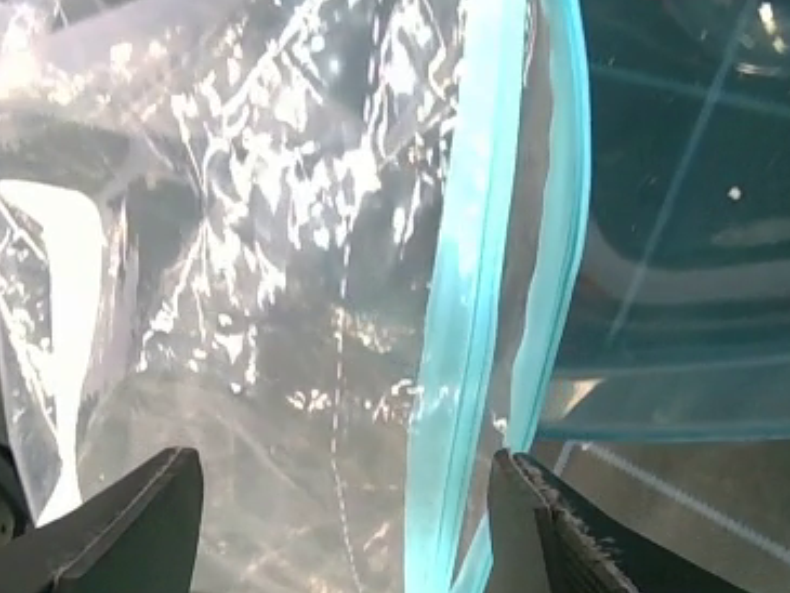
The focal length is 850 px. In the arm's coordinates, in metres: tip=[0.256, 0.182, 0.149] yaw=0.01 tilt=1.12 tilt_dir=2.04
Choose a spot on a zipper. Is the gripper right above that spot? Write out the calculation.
Zipper: at (496, 211)
Where the gripper would land: (658, 447)
Error right in the picture ≈ 0.028 m (measured in the arm's xy plane; from this camera angle, the point appears left of the landing spot)
Error up in the picture ≈ 0.043 m
Picture right, in the arm's axes = (cos(yaw), sin(yaw)) = (cos(0.01), sin(0.01)) = (1.000, 0.010)
Picture up, in the arm's axes = (-sin(yaw), cos(yaw)) = (-0.010, 1.000)
Move = error right × picture right + error up × picture up = 0.028 × (1.000, 0.010) + 0.043 × (-0.010, 1.000) = (0.028, 0.043) m
New position = tip + move = (0.256, 0.182) + (0.028, 0.043) = (0.284, 0.225) m
Length of the move = √(0.028² + 0.043²) = 0.051 m
Lined up (within 0.02 m)? 0.051 ≥ 0.02, so no
